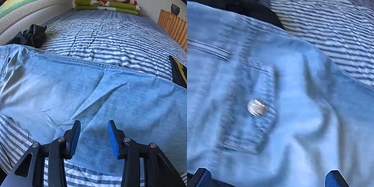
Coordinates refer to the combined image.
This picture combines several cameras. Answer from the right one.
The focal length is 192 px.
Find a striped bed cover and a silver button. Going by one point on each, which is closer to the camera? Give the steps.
Striped bed cover: at (345, 16), depth: about 55.4 cm
Silver button: at (257, 106), depth: about 23.7 cm
Depths: 23.7 < 55.4
Answer: silver button
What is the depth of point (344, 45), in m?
0.437
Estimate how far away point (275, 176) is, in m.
0.216
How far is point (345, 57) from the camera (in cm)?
40.8
